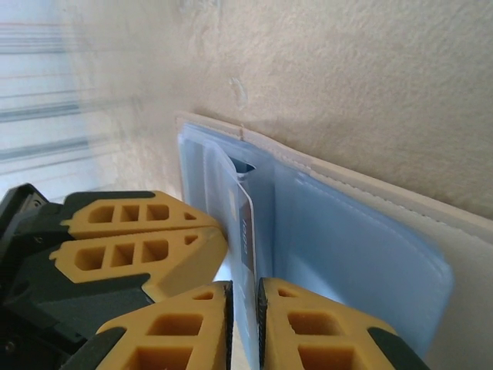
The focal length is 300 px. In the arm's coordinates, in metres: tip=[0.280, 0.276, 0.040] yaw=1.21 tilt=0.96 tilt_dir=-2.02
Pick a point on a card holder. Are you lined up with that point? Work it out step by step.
Card holder: pixel (320, 240)
Spot straight below the gripper: (311, 260)
Error right in the image ≈ 0.003 m
Error up in the image ≈ 0.011 m
Image right, in the arm's axes = (cos(yaw), sin(yaw)) = (cos(1.21), sin(1.21)) = (0.353, 0.936)
Image up, in the arm's axes = (-sin(yaw), cos(yaw)) = (-0.936, 0.353)
Move = error right * image right + error up * image up = 0.003 * (0.353, 0.936) + 0.011 * (-0.936, 0.353) = (-0.009, 0.007) m
Goal = tip + move = (0.280, 0.276) + (-0.009, 0.007) = (0.271, 0.283) m
Length of the move = sqrt((-0.009)^2 + 0.007^2) = 0.011 m
Lined up (within 0.02 m)? 0.011 < 0.02, so yes
